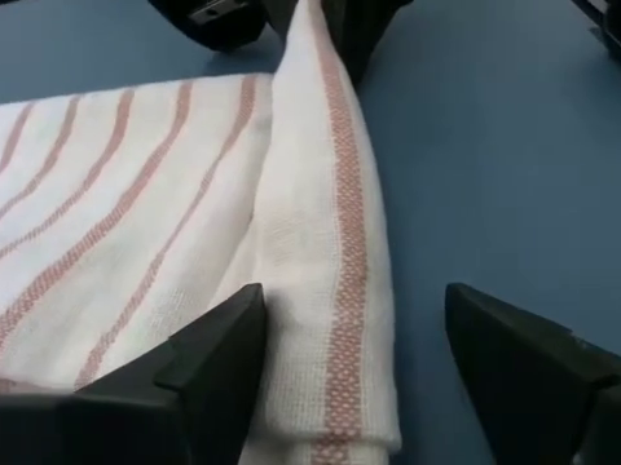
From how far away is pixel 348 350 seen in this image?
0.097 metres

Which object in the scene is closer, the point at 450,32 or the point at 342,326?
the point at 342,326

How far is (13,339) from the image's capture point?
0.135 m

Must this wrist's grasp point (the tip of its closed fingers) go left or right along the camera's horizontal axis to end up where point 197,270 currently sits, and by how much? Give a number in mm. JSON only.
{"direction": "left", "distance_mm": 49}

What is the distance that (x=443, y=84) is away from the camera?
19.0 centimetres

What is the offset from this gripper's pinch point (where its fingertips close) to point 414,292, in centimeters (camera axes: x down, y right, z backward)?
(-0.3, 1.9, -1.1)

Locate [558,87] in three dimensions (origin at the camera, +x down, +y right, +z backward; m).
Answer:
(-0.060, 0.102, -0.171)

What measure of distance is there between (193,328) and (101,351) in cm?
6.6

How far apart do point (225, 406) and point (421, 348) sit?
0.054m

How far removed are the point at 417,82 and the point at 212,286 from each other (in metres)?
0.134

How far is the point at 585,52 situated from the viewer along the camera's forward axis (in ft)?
0.607

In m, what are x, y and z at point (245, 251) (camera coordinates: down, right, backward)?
(0.006, -0.022, -0.143)

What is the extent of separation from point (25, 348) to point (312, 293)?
0.097 meters

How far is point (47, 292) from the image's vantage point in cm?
14.6

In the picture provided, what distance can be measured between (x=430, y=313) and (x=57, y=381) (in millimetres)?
111

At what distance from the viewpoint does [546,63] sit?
0.185 m

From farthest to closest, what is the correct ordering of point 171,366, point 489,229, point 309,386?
1. point 489,229
2. point 309,386
3. point 171,366

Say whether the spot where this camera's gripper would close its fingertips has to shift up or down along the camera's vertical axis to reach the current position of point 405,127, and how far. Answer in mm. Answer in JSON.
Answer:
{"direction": "up", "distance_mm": 64}

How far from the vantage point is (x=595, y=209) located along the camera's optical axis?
125 mm

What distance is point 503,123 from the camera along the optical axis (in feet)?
0.532

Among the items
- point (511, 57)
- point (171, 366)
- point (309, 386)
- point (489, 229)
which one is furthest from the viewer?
point (511, 57)

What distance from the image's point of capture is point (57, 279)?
15.0cm

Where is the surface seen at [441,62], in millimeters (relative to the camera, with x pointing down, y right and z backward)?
(-83, 64, -203)

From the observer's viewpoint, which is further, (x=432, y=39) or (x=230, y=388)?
(x=432, y=39)

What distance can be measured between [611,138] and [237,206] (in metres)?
0.135

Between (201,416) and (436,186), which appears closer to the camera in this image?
(201,416)

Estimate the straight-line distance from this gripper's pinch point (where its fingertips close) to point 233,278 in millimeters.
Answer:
46
